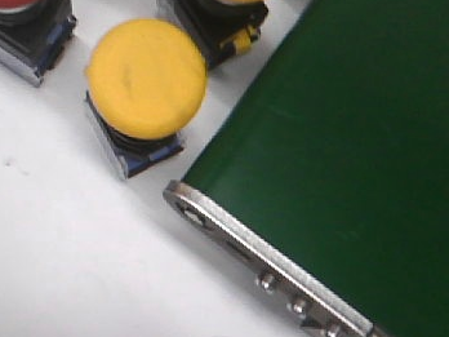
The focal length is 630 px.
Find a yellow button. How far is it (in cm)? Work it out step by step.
Location: (147, 66)
Endpoints: (104, 36), (188, 120)
Size in pixels = √((188 - 104)² + (120 - 36)²) = 119 px
Physical size ≈ 3.7 cm
Distance = focal length × physical size / size in pixels = 630 × 3.7 / 119 = 19.6 cm
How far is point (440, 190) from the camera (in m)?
0.22
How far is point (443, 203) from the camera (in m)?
0.22
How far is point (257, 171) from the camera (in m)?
0.21
